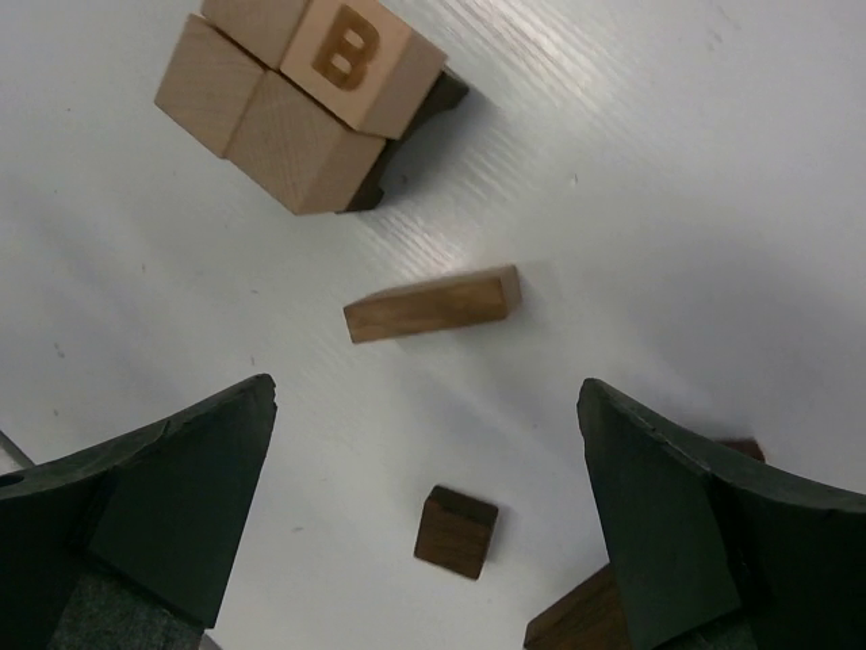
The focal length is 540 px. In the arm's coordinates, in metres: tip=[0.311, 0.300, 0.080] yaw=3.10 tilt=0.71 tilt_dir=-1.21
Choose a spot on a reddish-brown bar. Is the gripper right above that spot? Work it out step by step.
Reddish-brown bar: at (430, 305)
Where the gripper would land: (485, 332)
Error right in the picture: about -0.012 m
Error up in the picture: about 0.017 m
Picture right, in the arm's axes = (cos(yaw), sin(yaw)) = (cos(3.10), sin(3.10)) = (-0.999, 0.042)
Picture up, in the arm's axes = (-sin(yaw), cos(yaw)) = (-0.042, -0.999)
Move = error right * picture right + error up * picture up = -0.012 * (-0.999, 0.042) + 0.017 * (-0.042, -0.999) = (0.011, -0.017) m
Goal = tip + move = (0.311, 0.300) + (0.011, -0.017) = (0.322, 0.283) m
Distance to move = sqrt(0.011^2 + (-0.017)^2) = 0.02025 m
Lined up (within 0.02 m)? 0.02025 >= 0.02, so no
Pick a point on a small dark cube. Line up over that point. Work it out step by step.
Small dark cube: at (455, 531)
Where the gripper would land: (485, 332)
Error right in the picture: about -0.008 m
Error up in the picture: about -0.082 m
Picture right, in the arm's axes = (cos(yaw), sin(yaw)) = (cos(3.10), sin(3.10)) = (-0.999, 0.042)
Picture up, in the arm's axes = (-sin(yaw), cos(yaw)) = (-0.042, -0.999)
Move = error right * picture right + error up * picture up = -0.008 * (-0.999, 0.042) + (-0.082) * (-0.042, -0.999) = (0.011, 0.082) m
Goal = tip + move = (0.311, 0.300) + (0.011, 0.082) = (0.322, 0.382) m
Distance to move = sqrt(0.011^2 + 0.082^2) = 0.083 m
Lined up already (within 0.02 m)? 0.083 >= 0.02, so no
